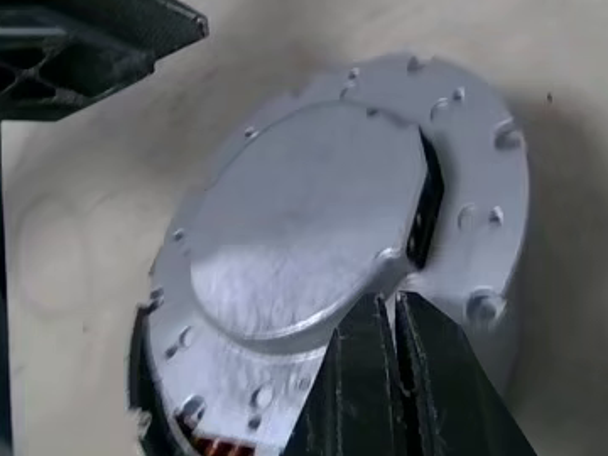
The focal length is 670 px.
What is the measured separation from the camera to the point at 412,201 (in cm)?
11.5

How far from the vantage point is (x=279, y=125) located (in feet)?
0.47

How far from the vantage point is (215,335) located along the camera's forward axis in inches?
4.85

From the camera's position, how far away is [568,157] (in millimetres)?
139

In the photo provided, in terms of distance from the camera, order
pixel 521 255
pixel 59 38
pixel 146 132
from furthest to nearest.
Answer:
pixel 146 132, pixel 59 38, pixel 521 255

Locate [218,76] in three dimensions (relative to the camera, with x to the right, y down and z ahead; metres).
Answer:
(-0.032, -0.057, 0.250)

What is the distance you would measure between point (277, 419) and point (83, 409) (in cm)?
12.2

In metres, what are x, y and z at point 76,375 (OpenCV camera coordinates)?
(-0.075, 0.049, 0.221)

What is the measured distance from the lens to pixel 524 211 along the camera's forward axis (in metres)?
0.11

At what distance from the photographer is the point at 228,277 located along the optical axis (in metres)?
0.12

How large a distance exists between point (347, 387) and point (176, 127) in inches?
7.62

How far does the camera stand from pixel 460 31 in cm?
18.2

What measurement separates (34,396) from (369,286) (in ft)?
0.56

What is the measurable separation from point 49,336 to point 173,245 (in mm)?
117

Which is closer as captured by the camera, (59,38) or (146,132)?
(59,38)

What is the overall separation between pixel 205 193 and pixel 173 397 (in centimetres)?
4.7

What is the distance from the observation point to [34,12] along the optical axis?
0.15 meters

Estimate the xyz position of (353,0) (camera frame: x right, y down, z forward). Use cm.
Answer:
(1.7, -7.6, 22.1)

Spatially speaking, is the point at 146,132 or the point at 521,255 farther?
the point at 146,132

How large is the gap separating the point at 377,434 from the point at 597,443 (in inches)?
2.42

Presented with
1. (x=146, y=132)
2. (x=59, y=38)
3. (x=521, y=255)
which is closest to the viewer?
(x=521, y=255)

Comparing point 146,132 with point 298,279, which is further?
point 146,132

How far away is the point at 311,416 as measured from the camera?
72 millimetres
